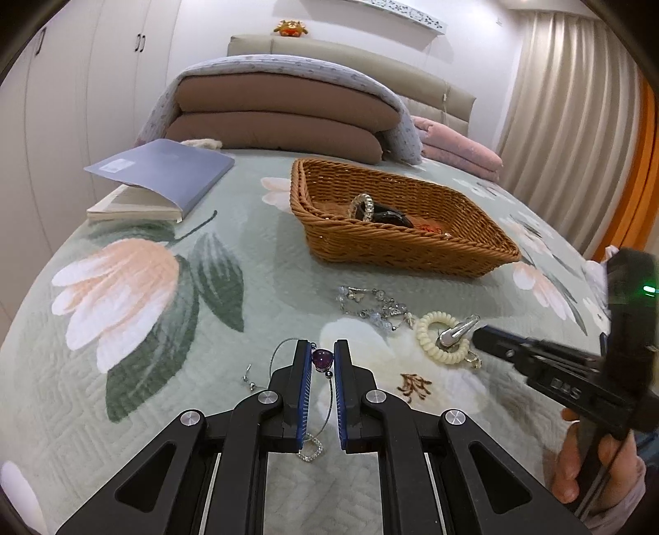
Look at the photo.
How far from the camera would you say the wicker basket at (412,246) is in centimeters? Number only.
23.6

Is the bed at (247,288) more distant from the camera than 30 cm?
no

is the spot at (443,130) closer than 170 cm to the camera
yes

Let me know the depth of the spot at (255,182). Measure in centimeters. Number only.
40.0

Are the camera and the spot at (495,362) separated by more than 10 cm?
yes

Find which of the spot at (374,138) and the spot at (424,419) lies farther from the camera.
spot at (374,138)

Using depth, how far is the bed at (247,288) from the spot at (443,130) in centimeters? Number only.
142.1

